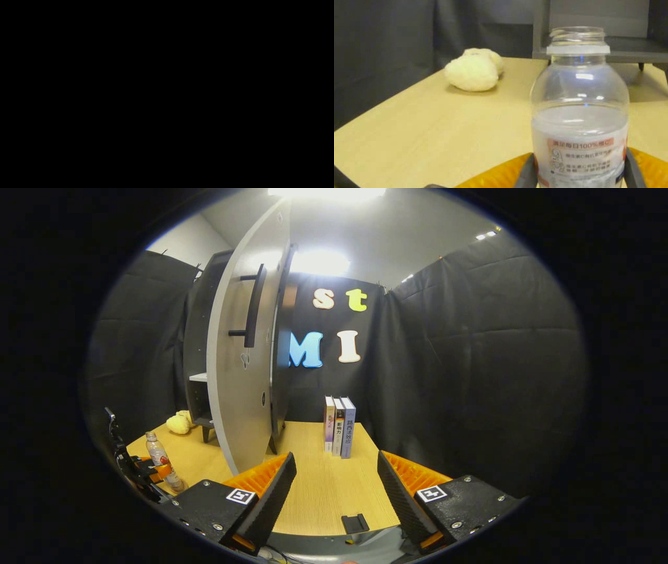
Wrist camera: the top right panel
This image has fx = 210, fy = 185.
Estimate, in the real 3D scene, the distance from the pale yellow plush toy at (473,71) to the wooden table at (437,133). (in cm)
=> 20.6 centimeters
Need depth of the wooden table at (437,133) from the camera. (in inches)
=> 15.3 inches
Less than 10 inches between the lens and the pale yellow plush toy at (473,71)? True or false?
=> False
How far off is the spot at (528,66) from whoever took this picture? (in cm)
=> 73.7 centimeters
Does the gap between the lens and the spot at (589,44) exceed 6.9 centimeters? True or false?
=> True
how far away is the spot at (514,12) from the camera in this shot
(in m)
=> 0.947 meters
